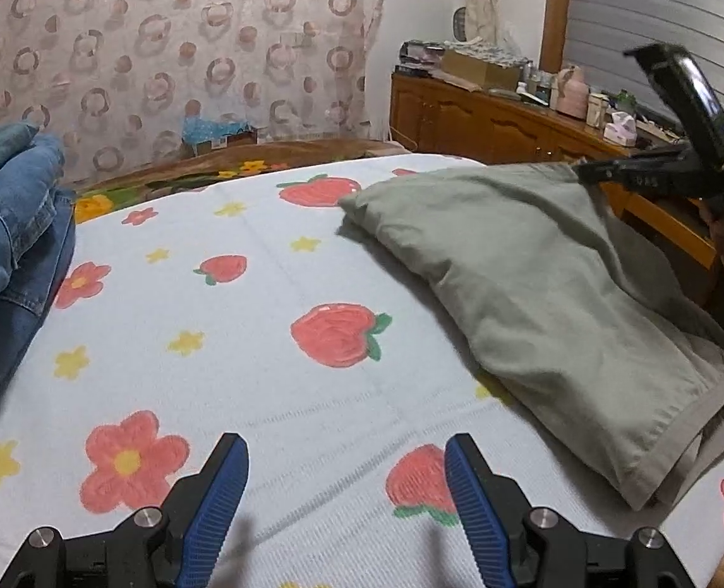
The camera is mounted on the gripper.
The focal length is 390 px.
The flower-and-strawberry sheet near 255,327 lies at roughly 19.8 cm from the camera.
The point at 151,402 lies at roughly 15.4 cm from the camera.
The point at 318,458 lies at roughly 14.2 cm from the camera.
